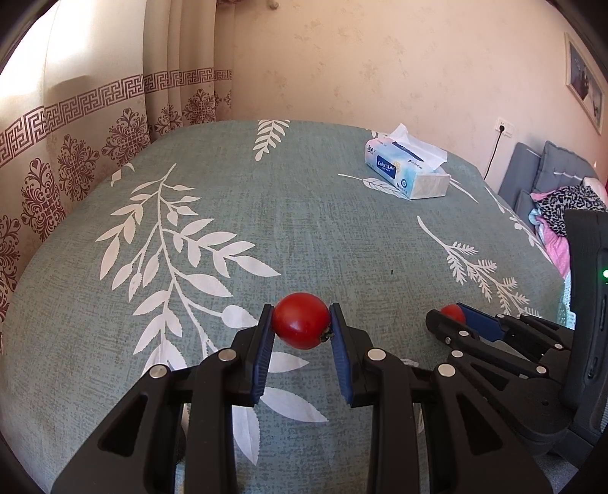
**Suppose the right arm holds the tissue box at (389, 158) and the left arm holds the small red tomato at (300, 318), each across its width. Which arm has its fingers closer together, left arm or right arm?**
Left arm.

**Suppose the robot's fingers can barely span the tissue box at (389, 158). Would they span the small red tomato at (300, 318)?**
Yes.

